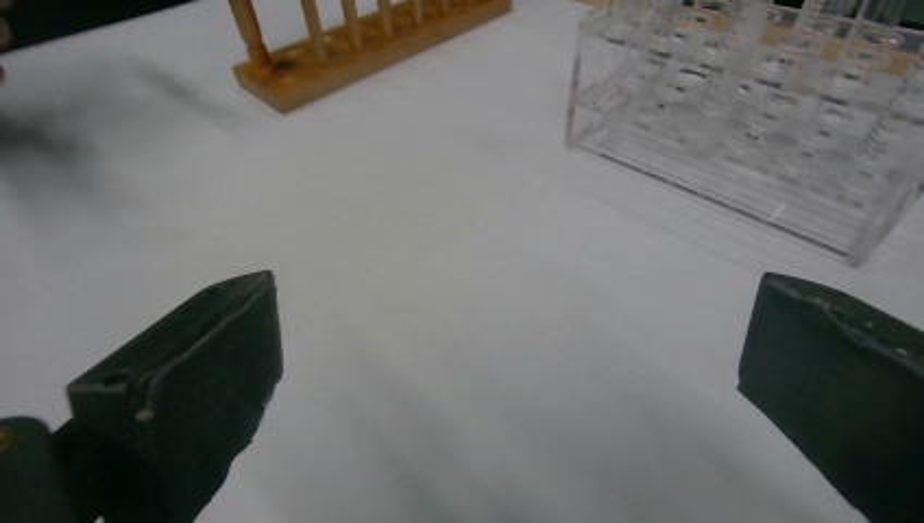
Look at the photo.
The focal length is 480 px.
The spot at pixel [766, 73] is 69 mm above the table.
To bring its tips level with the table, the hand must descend 76 mm.
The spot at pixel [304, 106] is 0 mm above the table.
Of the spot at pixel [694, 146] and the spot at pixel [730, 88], the spot at pixel [694, 146] is lower.
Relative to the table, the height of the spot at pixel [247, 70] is 16 mm.
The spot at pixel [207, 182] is 0 mm above the table.
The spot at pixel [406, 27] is 17 mm above the table.
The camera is 162 mm above the table.
